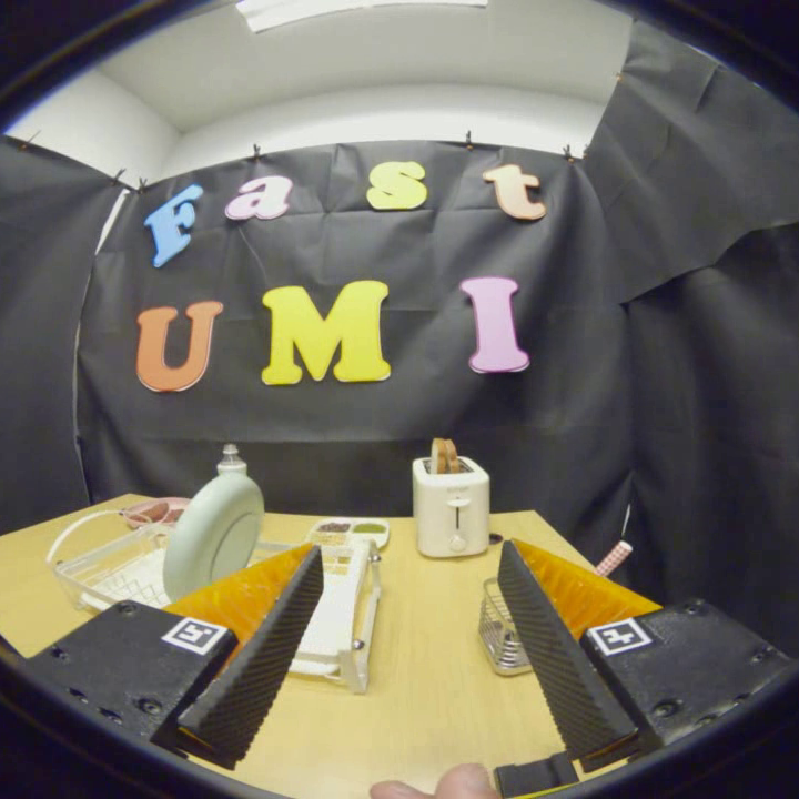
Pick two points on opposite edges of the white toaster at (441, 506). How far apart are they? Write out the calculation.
Actual span ≈ 12.3 cm
Edge pixels: (414, 508), (488, 505)
Span in the image = √((488 − 414)² + (508 − 505)²) = 74 px
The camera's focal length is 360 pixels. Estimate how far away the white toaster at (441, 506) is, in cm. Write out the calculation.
Distance from the camera = focal length × actual span ÷ span in the image = 360 × 12.3 ÷ 74 = 59.8 cm
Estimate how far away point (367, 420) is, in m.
0.929
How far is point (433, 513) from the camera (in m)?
0.564
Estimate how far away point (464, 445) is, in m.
0.947
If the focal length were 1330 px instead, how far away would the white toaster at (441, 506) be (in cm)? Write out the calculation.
Distance from the camera = focal length × actual span ÷ span in the image = 1330 × 12.3 ÷ 74 = 221.1 cm
